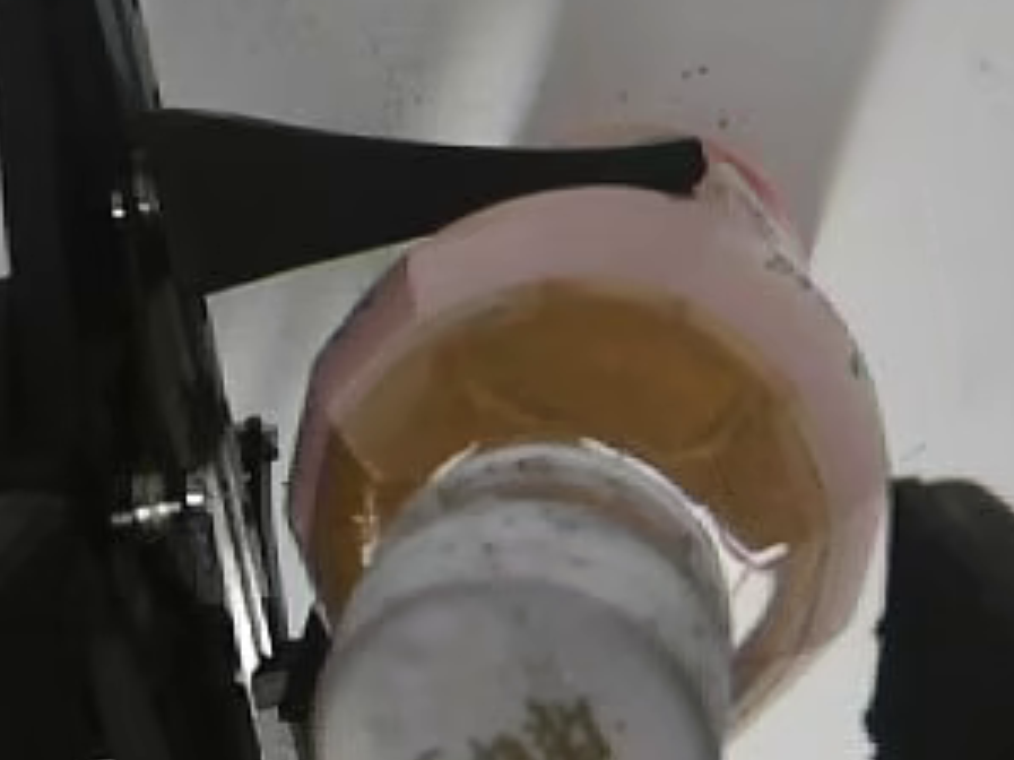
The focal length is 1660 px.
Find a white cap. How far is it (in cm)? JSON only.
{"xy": [517, 734], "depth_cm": 11.7}
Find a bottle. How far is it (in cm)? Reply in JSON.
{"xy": [585, 493], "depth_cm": 12.5}
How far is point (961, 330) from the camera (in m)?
0.328
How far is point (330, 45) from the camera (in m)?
0.336
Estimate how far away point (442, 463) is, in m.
0.154
